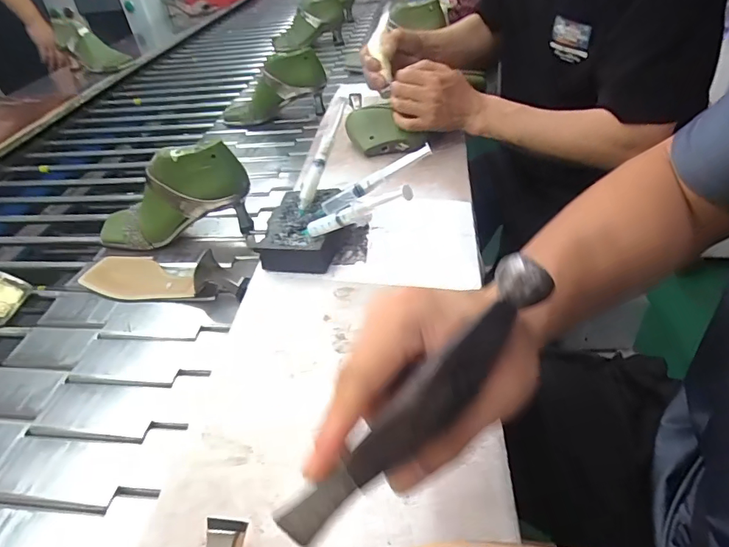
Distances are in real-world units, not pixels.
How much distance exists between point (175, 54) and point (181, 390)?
1544mm

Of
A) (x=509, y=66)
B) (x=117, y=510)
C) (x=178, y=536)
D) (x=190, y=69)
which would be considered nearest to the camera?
(x=178, y=536)

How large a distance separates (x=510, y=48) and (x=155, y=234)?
0.689m

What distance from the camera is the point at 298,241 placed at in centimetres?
51.4

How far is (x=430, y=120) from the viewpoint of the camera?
688 mm

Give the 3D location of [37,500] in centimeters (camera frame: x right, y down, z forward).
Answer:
(-28.4, 19.7, 39.9)

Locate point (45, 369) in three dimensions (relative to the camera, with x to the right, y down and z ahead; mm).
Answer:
(-359, 108, 517)

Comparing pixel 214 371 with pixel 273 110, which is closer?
pixel 214 371

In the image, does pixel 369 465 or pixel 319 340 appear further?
pixel 319 340

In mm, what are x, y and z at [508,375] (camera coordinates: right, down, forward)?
(68, 48, 217)

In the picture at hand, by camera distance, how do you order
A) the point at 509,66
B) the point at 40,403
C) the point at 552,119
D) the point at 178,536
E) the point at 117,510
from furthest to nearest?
the point at 509,66
the point at 552,119
the point at 40,403
the point at 117,510
the point at 178,536

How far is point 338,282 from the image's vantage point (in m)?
0.495

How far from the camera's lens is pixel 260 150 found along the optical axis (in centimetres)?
92.3

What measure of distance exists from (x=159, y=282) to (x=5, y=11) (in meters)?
1.578

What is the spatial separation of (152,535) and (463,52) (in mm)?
887

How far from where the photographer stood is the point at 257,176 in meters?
0.836

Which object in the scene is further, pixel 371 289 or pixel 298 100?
pixel 298 100

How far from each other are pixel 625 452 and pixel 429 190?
0.380 metres

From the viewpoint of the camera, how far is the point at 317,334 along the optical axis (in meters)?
0.447

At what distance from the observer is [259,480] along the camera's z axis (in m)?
0.336

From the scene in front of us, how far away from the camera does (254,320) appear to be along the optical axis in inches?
18.66

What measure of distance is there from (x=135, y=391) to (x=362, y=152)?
18.49 inches

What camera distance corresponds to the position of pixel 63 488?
40.4 centimetres
